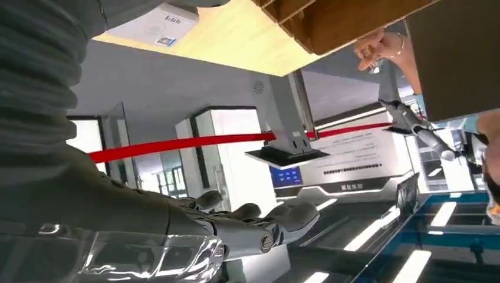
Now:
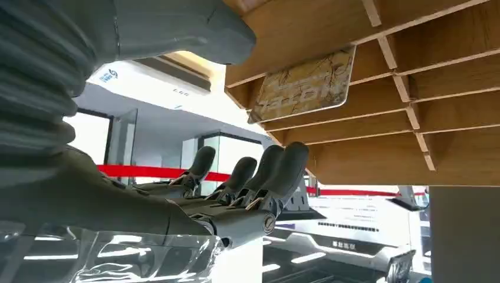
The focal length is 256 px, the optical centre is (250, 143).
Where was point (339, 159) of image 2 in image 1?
[329, 28]
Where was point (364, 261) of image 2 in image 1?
[373, 196]
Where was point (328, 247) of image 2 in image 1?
[338, 192]
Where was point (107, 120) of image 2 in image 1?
[96, 122]
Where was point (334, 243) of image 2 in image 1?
[343, 187]
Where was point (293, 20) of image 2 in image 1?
out of view
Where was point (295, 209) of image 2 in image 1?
[299, 151]
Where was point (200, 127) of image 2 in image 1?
[188, 106]
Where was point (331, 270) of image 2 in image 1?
[345, 212]
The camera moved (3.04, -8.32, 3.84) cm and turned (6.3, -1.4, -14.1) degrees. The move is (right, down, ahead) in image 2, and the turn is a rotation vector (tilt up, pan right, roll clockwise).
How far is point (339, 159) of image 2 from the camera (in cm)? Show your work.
Same point in image 1: (329, 28)
Lens distortion: small
Corrected for the turn = (329, 28) rotated by (-6.3, 1.4, 14.1) degrees = (354, 82)
Shift in y = 82 - 159 = -77 px
Pixels from centre = 82 - 143 = -61 px
Depth = (focal length * move down - pixels from centre * move ahead) / shift = (256 * (-8.32) - (-61) * 3.84) / (-77) = (-2129.92 - (-234.24)) / (-77) = -1895.68 / (-77) = 24.6 cm
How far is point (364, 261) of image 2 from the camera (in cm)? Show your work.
Same point in image 1: (373, 196)
Lens distortion: small
Corrected for the turn = (373, 196) rotated by (-6.3, 1.4, 14.1) degrees = (364, 258)
Shift in y = 258 - 261 = -3 px, too small to triangulate
Depth by eye ≈ 677.0 cm
